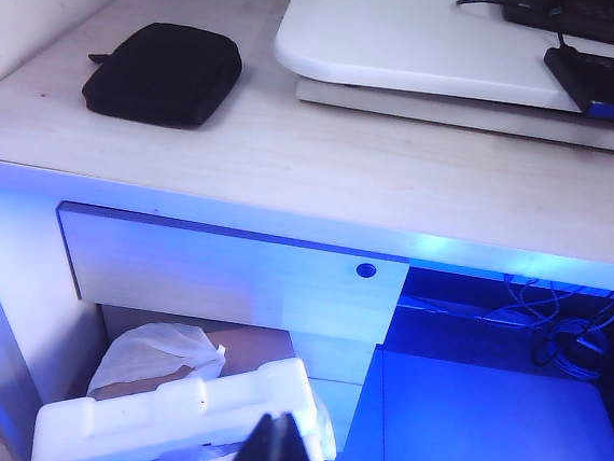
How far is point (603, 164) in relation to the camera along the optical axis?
1.473 ft

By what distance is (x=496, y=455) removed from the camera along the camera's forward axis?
101.1 cm

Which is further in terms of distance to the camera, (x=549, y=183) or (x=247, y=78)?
(x=247, y=78)

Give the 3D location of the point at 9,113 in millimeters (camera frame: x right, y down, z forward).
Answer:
(-226, -89, 383)

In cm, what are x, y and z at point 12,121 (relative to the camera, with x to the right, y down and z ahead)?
(-22.0, -8.2, 37.7)

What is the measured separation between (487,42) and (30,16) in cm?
42.9

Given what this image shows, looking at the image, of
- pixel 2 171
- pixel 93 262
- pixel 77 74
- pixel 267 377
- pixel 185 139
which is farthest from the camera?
pixel 93 262

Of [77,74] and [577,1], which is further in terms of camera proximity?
[577,1]

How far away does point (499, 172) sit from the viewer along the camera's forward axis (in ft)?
1.360

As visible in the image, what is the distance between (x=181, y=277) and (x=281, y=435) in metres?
0.527

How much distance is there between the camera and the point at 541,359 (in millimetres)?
1208

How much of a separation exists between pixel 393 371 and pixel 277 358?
592 mm

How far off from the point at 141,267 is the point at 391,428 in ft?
2.258

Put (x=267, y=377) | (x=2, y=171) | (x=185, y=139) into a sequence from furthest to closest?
(x=267, y=377), (x=185, y=139), (x=2, y=171)

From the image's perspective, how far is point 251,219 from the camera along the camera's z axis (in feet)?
1.146

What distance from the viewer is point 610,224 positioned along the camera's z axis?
0.378 m

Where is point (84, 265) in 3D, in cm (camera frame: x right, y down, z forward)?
(-26.2, 4.1, 59.2)

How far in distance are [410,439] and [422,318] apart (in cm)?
33.7

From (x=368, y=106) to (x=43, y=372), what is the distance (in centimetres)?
47.8

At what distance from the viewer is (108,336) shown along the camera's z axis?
711 millimetres

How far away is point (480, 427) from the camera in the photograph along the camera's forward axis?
3.464 ft

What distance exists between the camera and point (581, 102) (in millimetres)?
390

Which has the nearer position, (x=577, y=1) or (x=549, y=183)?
(x=549, y=183)
